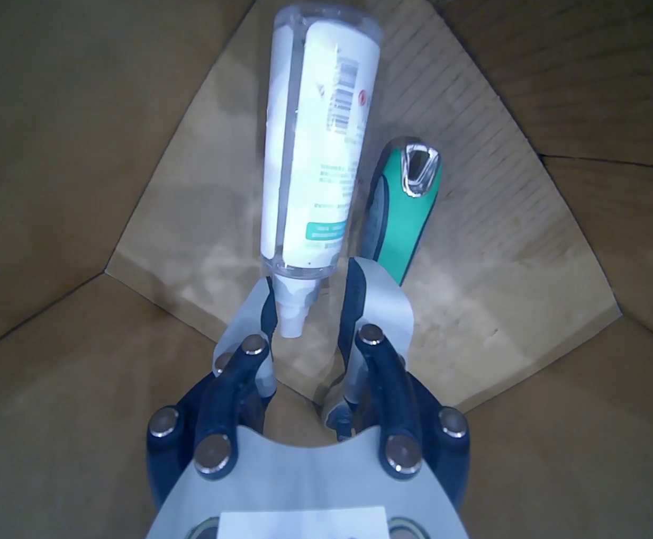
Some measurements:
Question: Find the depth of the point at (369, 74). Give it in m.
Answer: 0.088 meters.

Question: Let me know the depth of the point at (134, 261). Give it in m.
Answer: 0.158 meters.

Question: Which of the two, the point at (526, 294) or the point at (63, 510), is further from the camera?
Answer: The point at (526, 294).

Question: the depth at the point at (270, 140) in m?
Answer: 0.096 meters.

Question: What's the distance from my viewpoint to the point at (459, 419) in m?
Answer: 0.069 meters.

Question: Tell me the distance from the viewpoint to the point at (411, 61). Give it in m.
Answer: 0.111 meters.

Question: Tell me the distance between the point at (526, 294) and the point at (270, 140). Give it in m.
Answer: 0.180 meters.

